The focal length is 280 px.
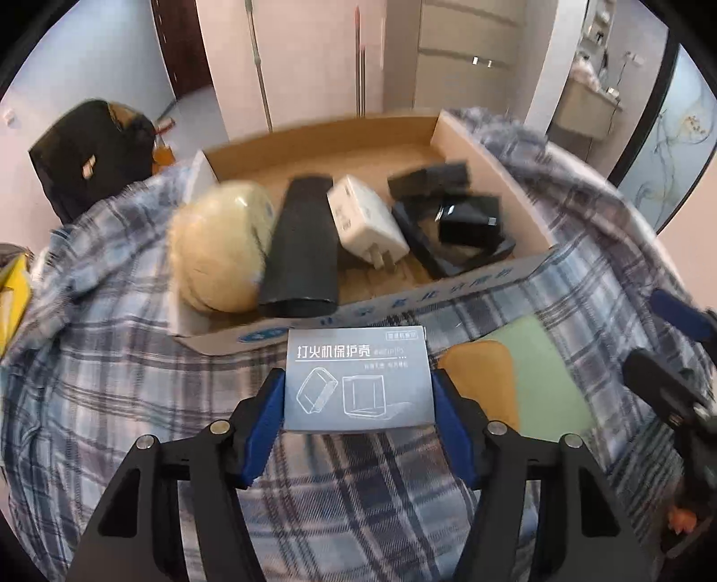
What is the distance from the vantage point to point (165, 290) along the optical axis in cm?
17.8

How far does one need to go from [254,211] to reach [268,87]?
5.014 ft

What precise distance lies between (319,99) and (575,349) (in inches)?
64.44

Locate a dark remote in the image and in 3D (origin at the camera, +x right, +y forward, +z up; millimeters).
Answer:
(305, 250), at (-27, 137, 27)

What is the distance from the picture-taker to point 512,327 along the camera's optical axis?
16.2cm

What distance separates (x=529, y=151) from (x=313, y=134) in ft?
0.749

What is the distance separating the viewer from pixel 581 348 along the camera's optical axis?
0.502ft

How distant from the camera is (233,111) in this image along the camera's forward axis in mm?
1153

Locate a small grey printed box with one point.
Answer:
[358,376]

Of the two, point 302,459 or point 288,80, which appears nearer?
point 302,459

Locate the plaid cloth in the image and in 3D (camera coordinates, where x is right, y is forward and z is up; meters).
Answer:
(133, 358), at (-0.161, 0.146, -0.040)

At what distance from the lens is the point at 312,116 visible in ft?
4.335

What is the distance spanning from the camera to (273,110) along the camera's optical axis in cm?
121.6

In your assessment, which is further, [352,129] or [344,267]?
[352,129]

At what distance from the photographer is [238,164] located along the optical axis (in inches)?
8.62

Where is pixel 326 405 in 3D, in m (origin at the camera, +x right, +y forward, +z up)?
(-0.013, 0.106, -0.042)

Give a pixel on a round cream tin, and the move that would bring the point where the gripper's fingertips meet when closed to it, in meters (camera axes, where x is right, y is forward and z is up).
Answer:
(220,250), offset (-0.062, -0.019, 0.058)

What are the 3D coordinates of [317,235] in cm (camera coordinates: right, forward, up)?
(-2.3, 14.6, 3.7)

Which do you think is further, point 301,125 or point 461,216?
point 301,125

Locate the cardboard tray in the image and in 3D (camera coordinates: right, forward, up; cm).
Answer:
(493, 278), at (8.5, 16.0, 1.5)

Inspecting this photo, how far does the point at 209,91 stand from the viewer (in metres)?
2.500

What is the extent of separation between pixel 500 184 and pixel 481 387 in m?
0.159

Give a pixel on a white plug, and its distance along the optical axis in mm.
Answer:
(363, 220), 145 mm
